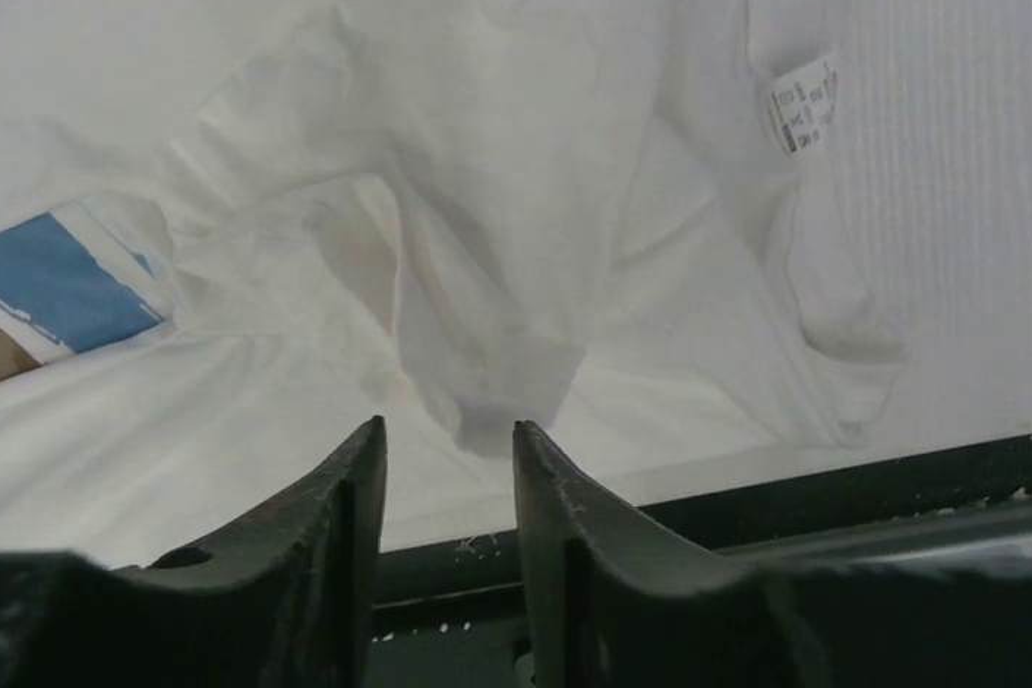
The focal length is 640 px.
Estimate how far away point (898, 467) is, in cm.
22.3
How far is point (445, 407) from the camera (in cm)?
23.5
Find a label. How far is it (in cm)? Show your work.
Position in the image: (802, 100)
Edge pixels: (800, 67), (812, 151)
Span in the image = √((812 - 800)² + (151 - 67)²) = 85 px
Actual span ≈ 2.5 cm
Depth = focal length × actual span / span in the image = 640 × 2.5 / 85 = 18.8 cm
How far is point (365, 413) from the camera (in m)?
0.239
